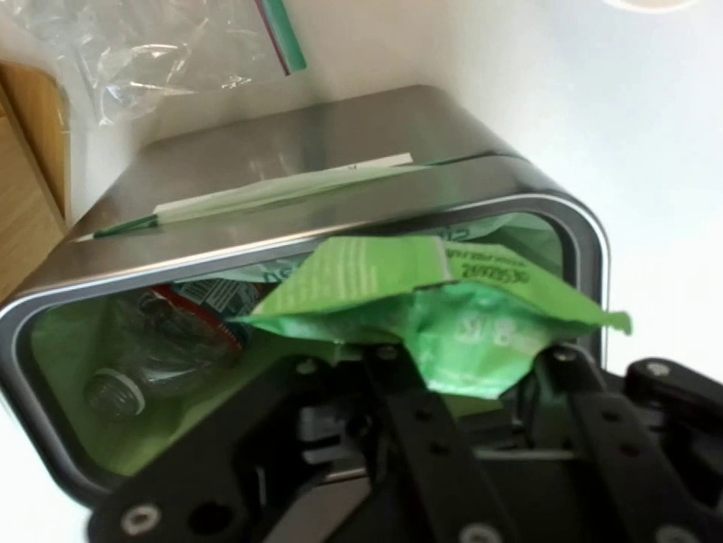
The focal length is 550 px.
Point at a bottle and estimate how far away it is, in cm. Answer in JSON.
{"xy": [181, 345], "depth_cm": 28.8}
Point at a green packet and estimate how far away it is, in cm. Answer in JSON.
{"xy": [448, 296], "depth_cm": 14.0}
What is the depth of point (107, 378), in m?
0.266
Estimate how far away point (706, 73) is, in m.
0.384
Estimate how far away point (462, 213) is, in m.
0.193
